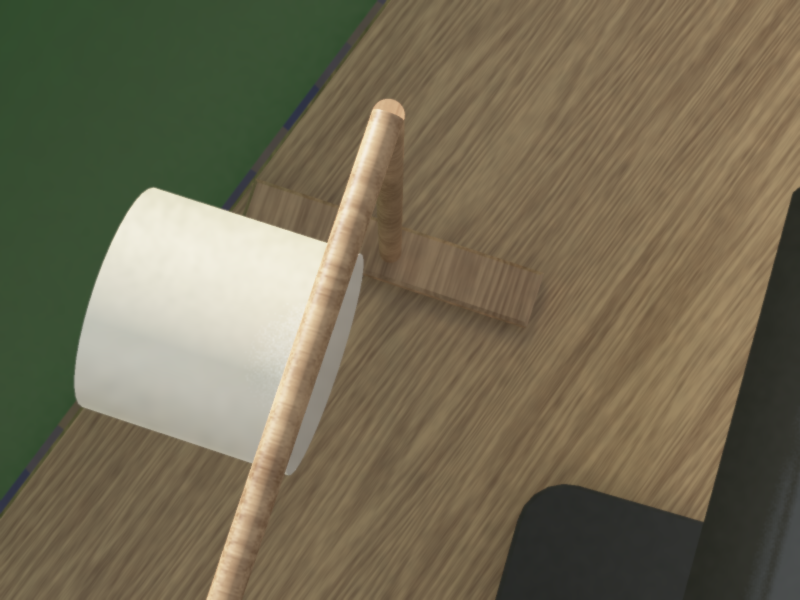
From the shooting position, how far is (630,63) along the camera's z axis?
1.08 meters

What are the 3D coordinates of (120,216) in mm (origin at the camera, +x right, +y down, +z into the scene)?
(-223, -67, 1612)

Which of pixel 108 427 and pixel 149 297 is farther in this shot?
pixel 108 427

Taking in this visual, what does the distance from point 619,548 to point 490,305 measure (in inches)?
5.60

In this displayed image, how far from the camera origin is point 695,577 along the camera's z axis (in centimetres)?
94.1

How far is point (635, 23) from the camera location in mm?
1086

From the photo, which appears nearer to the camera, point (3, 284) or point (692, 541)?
point (692, 541)

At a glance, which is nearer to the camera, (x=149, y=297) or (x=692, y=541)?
(x=149, y=297)

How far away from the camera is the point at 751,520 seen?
836 millimetres

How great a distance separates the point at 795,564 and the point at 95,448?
454 millimetres

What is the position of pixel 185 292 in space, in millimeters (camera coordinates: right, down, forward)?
(-78, -3, 739)

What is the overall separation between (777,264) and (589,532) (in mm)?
178

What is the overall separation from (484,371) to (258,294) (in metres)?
0.34

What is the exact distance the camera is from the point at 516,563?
3.416ft

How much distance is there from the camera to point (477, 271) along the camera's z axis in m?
1.06

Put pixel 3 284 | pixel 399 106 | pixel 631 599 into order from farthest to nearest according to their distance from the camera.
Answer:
1. pixel 3 284
2. pixel 631 599
3. pixel 399 106

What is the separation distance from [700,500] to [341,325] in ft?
1.11

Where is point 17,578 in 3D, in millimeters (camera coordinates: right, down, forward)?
(-199, 145, 1051)

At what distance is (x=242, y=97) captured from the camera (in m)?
1.73

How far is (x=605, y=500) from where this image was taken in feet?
3.43

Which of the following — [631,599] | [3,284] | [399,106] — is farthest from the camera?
[3,284]

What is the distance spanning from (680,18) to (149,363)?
0.46 metres

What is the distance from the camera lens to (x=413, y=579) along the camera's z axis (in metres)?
1.05
